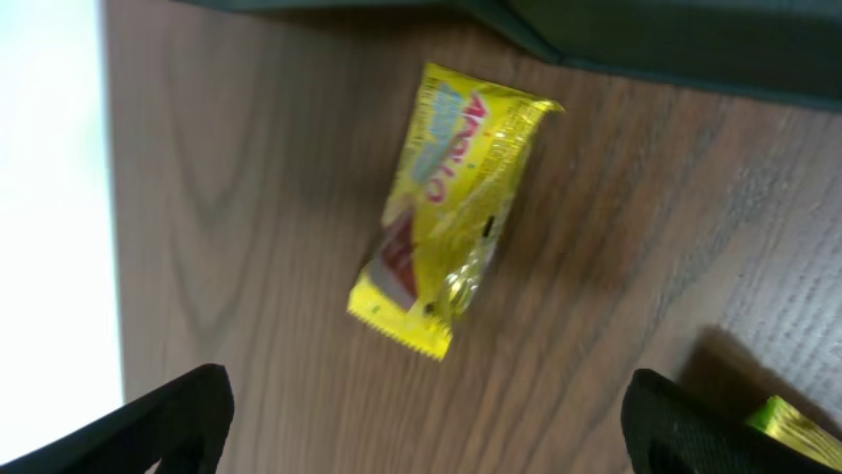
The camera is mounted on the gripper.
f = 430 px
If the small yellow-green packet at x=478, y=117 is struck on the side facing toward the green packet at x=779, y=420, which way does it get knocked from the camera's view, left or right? Left.
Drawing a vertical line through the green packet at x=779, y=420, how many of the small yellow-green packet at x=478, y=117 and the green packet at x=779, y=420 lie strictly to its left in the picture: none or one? One.
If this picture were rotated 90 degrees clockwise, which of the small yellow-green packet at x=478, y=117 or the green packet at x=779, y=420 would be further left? The green packet.
